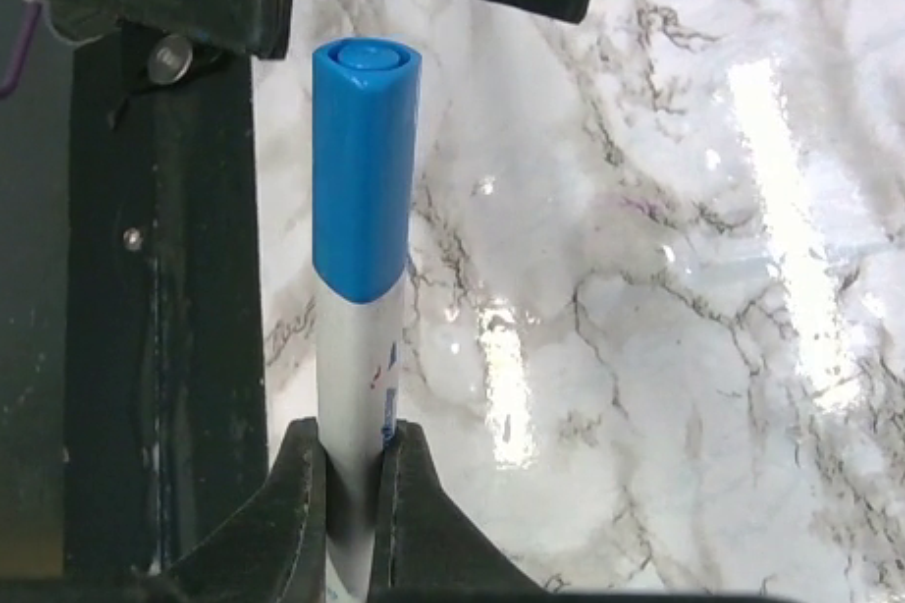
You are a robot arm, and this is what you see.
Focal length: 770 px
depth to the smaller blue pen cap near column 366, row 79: 8.1 cm
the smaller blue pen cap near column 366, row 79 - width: 1.2 cm
